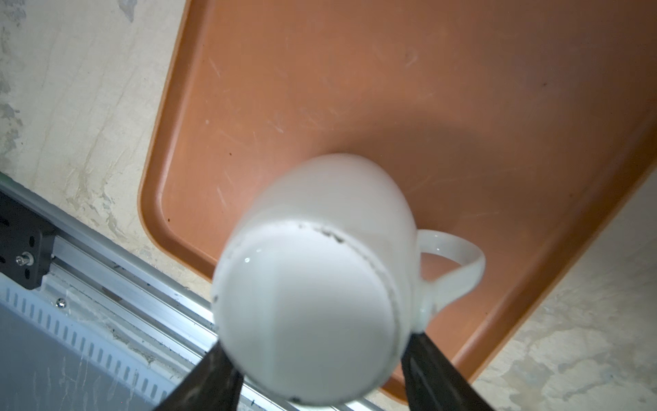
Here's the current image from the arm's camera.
What's the z-distance of the surface at x=216, y=283 from the camera?
about 6.4 centimetres
Determine whether the surface at x=580, y=272 is positioned at a distance of less than 6.6 centimetres from the camera.
no
So how far away from us is the surface at x=415, y=201 in this picture?
about 14.8 centimetres
How far back from the lens is the surface at x=571, y=160?
about 12.9 centimetres
How far from the camera would you say the surface at x=446, y=220 is?
about 14.7 centimetres
